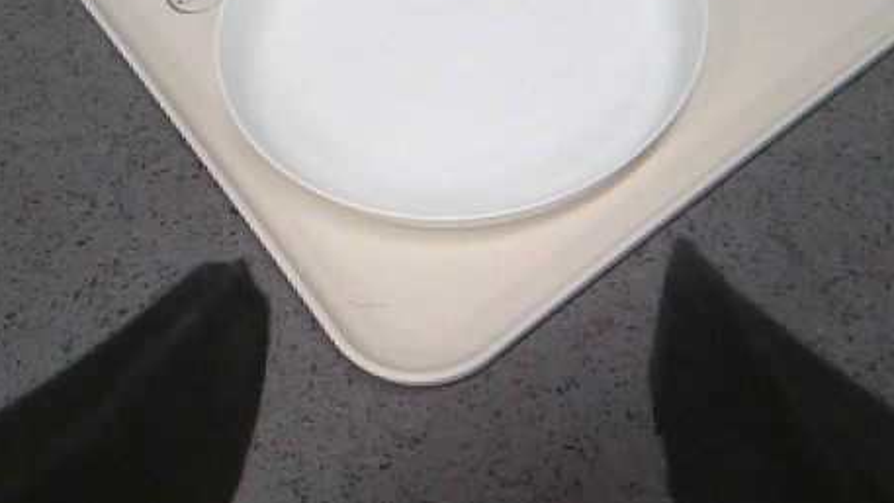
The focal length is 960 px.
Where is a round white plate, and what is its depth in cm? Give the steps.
Position in the image: (464, 30)
Endpoints: (218, 37), (705, 37)
Size in the image = 705 − 218 = 487 px
True size ≈ 18.2 cm
Distance from the camera = focal length × true size / size in the image = 960 × 18.2 / 487 = 35.9 cm
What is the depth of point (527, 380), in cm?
29.6
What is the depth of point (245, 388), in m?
0.11
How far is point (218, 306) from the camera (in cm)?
10.5
